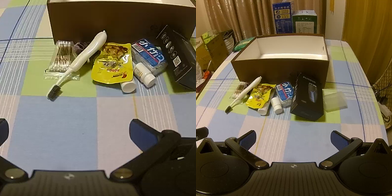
Is the spot at pixel (93, 96) set back farther from the camera than the spot at pixel (125, 141)? Yes or no?
Answer: Yes.
Is the white toothbrush seen at (81, 59) set back farther from the camera than the checked worktop seen at (46, 140)? Yes or no?
Answer: Yes.
Is the blue-labelled pack seen at (149, 56) set back farther from the camera than the black carton seen at (182, 58)? Yes or no?
Answer: Yes.
